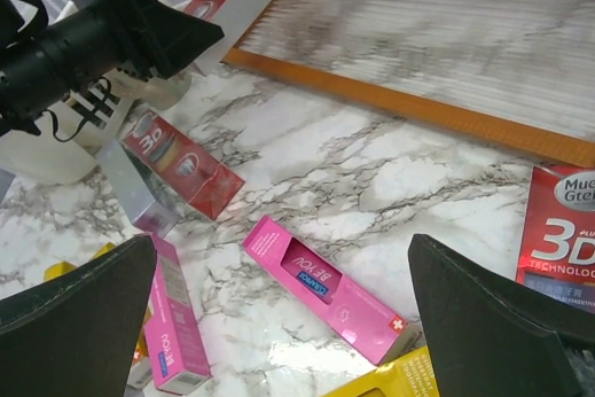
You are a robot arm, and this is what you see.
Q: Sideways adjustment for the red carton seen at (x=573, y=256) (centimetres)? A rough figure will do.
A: Should be 17cm to the right.
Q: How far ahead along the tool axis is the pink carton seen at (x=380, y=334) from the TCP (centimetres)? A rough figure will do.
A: Looks like 4cm.
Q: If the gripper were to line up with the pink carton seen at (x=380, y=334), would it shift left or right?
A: Going by the photo, right.
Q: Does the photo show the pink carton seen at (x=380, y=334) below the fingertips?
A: Yes.
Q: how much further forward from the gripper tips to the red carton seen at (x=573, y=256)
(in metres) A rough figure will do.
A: Close to 0.06m.
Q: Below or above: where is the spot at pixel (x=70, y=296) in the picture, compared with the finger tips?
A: In the picture, the spot at pixel (x=70, y=296) is below the finger tips.
